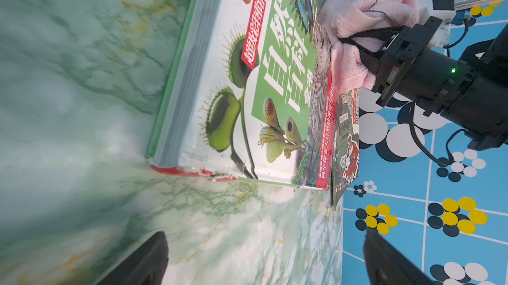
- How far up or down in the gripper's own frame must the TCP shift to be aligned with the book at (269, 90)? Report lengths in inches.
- up: 1.9in
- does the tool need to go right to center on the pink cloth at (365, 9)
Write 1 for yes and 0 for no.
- 1
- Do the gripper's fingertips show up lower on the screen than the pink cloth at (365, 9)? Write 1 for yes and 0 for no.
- 1
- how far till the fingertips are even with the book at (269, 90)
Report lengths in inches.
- 2.8in
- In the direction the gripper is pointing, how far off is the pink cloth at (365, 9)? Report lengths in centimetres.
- 23.2cm
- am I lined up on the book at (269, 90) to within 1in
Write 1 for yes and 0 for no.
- 0
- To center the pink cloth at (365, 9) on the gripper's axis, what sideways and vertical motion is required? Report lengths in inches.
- right: 5.2in and up: 3.9in
